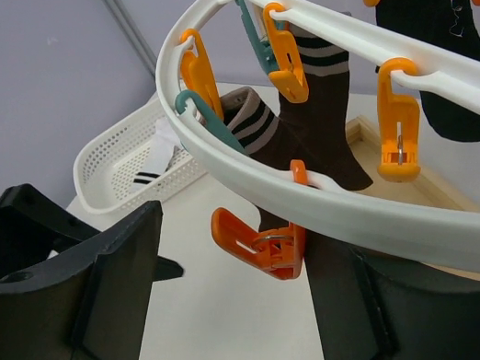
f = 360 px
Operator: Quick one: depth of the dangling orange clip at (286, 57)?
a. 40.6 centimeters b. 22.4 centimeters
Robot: b. 22.4 centimeters
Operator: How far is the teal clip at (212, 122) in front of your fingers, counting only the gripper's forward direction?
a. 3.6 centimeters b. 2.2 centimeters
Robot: a. 3.6 centimeters
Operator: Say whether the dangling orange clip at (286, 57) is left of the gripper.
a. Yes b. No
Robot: b. No
